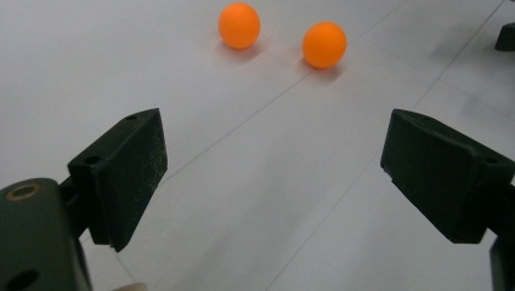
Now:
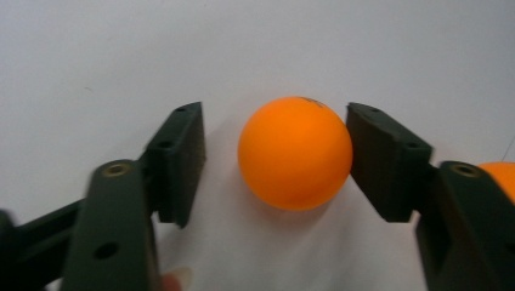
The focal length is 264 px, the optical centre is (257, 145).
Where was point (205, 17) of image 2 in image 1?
out of view
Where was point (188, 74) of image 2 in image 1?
[202, 16]
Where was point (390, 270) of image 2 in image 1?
[283, 73]
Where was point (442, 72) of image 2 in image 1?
[323, 18]
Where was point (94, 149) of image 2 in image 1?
[164, 35]
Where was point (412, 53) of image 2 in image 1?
[309, 12]
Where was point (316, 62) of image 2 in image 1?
[259, 14]
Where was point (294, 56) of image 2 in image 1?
hidden
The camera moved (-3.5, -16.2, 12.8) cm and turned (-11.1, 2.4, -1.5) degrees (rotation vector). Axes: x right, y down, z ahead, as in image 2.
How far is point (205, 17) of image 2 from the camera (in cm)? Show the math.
Match in image 1: out of view, so can't triangulate
Depth: about 13.8 cm
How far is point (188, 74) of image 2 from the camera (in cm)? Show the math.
Match in image 1: (202, 16)
Lens distortion: small
Without the rotation = (202, 16) rotated by (11.1, -2.4, 1.5) degrees = (187, -59)
Disparity in y = -59 - 74 = -133 px
Pixels from centre = -59 - 145 = -204 px
Depth = (focal length * move down - pixels from centre * move ahead) / disparity = (264 * (-16.2) - (-204) * 12.8) / (-133) = (-4276.8 - (-2611.2)) / (-133) = -1665.6 / (-133) = 12.5 cm
